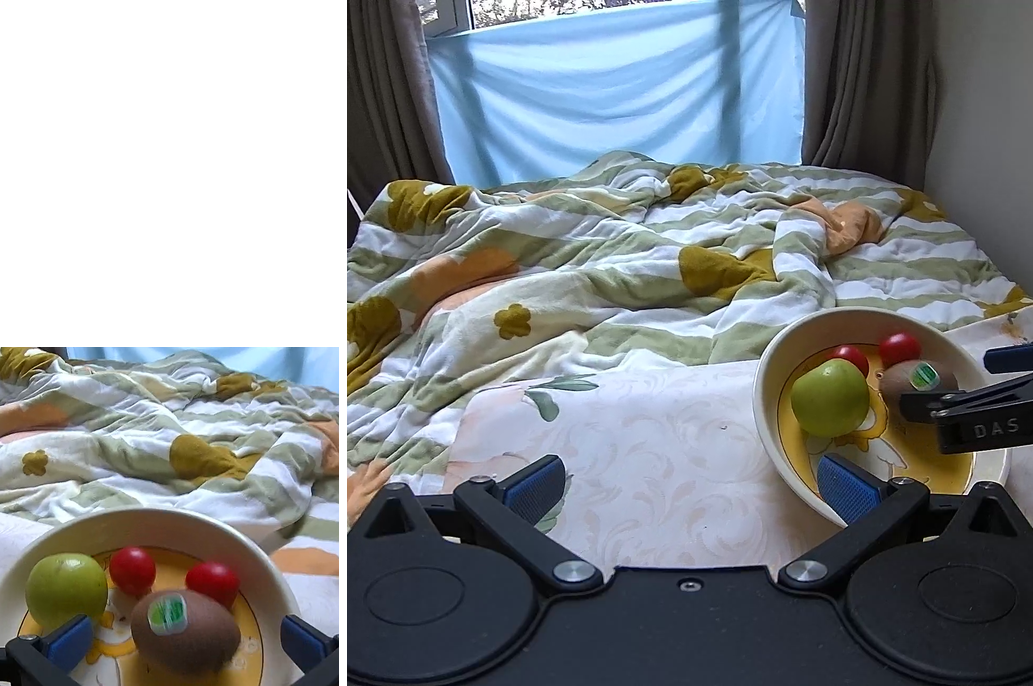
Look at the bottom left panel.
Tell me the width of the kiwi at (186, 637) in the real world. Report lengths in inches. Leave out the unit. -> 2.3
Find the distance between the apple at (66, 589) and the camera. Report lengths in inches. Leave out the unit. -> 6.6
Estimate, in the real 3D scene, the distance from the kiwi at (186, 637) to the apple at (66, 589). Report lengths in inches. Leave out the unit. -> 2.8
